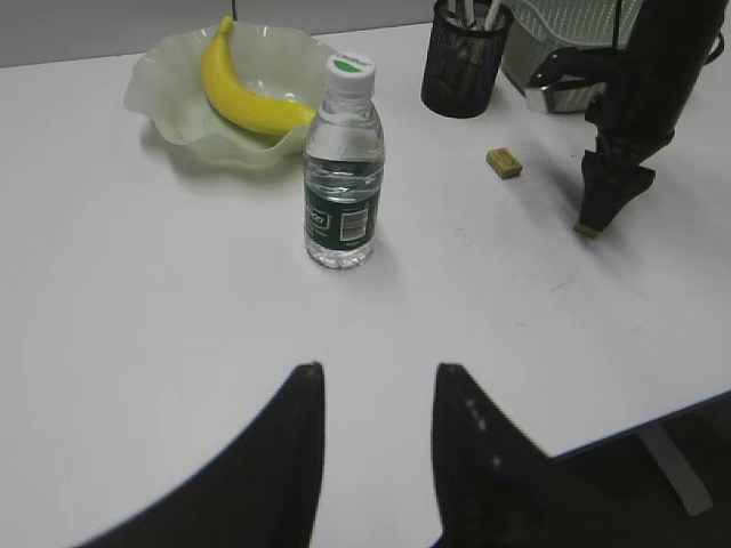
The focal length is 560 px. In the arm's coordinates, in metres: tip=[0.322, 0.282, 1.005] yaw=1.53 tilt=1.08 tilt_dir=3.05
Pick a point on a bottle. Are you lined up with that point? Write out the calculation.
Bottle: pixel (344, 153)
Spot straight below the gripper: below the image
Error right in the image: about -0.008 m
Error up in the image: about 0.246 m
Image right, in the arm's axes = (cos(yaw), sin(yaw)) = (cos(1.53), sin(1.53)) = (0.041, 0.999)
Image up, in the arm's axes = (-sin(yaw), cos(yaw)) = (-0.999, 0.041)
Move = error right * image right + error up * image up = -0.008 * (0.041, 0.999) + 0.246 * (-0.999, 0.041) = (-0.246, 0.002) m
Target = tip + move = (0.322, 0.282) + (-0.246, 0.002) = (0.076, 0.284) m
Length of the move = sqrt((-0.246)^2 + 0.002^2) = 0.246 m
Lined up (within 0.02 m)? 0.246 >= 0.02, so no
